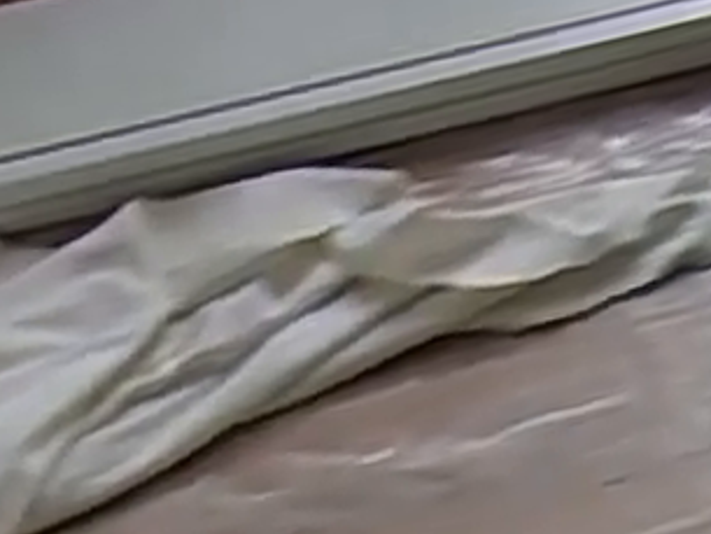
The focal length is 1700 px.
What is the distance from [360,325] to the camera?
0.618m

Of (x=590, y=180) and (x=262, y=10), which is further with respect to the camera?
(x=262, y=10)

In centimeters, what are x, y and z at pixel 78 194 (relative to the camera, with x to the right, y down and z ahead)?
(-11.3, -3.0, 71.3)

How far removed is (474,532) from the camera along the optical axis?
55.8 cm

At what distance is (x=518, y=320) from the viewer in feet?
2.010

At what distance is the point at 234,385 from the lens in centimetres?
61.2

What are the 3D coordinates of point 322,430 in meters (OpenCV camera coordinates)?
(-0.011, 0.056, 0.597)

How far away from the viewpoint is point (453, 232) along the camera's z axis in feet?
2.050

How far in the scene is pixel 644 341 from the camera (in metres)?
0.591

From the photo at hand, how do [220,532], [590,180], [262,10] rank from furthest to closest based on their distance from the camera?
1. [262,10]
2. [590,180]
3. [220,532]

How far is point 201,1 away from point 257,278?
178 millimetres

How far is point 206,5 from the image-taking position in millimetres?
759

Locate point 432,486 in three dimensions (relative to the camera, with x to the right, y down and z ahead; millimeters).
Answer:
(26, 73, 573)

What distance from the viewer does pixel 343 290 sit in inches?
24.60

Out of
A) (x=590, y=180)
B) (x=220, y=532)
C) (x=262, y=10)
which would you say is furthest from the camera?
(x=262, y=10)

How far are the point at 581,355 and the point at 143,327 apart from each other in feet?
0.521

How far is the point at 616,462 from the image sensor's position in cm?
56.5

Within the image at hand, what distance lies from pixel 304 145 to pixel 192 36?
11.4 centimetres

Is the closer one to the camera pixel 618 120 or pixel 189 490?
pixel 189 490

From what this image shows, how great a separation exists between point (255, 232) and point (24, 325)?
0.090 metres

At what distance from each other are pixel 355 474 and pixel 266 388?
0.051 meters

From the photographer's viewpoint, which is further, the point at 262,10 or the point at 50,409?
the point at 262,10

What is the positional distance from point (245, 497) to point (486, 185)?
0.510ft
